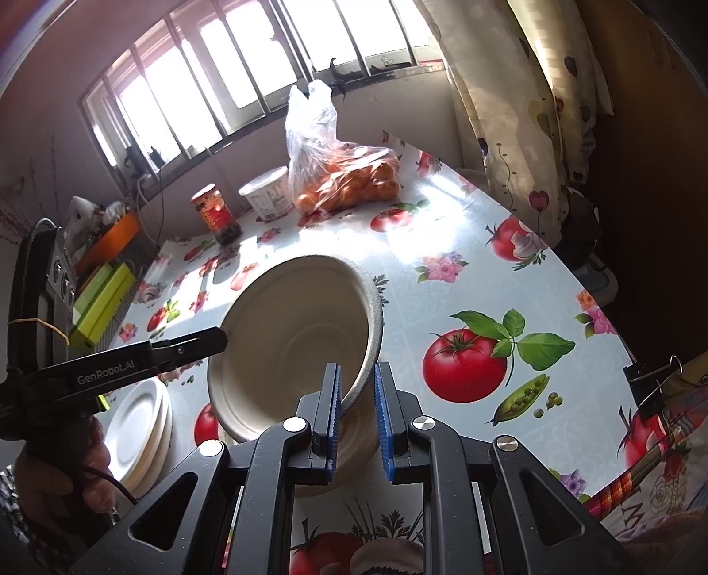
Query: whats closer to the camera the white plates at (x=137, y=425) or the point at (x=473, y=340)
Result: the point at (x=473, y=340)
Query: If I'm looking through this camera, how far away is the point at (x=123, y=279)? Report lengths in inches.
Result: roughly 23.4 in
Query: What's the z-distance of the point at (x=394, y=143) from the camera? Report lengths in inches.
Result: roughly 21.7 in
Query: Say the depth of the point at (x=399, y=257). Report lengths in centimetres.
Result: roughly 31.8 cm
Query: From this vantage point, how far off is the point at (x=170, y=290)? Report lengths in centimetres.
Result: roughly 52.1 cm
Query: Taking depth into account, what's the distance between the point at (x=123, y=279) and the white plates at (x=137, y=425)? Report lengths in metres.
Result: roughly 0.561 m
